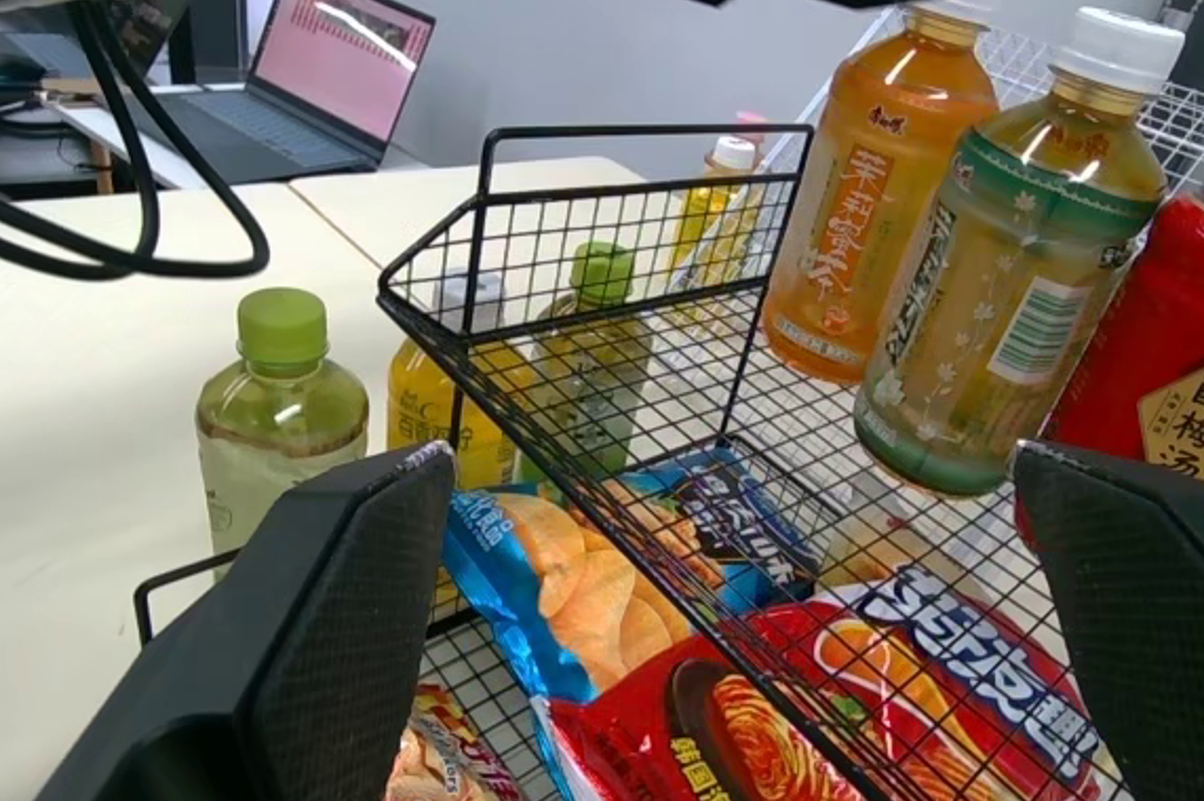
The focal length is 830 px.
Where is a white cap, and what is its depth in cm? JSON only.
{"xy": [1122, 51], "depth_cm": 19.9}
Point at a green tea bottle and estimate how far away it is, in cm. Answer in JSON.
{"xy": [283, 409], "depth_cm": 30.7}
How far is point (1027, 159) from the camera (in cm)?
21.6
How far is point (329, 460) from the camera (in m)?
0.32
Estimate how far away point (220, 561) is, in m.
0.30
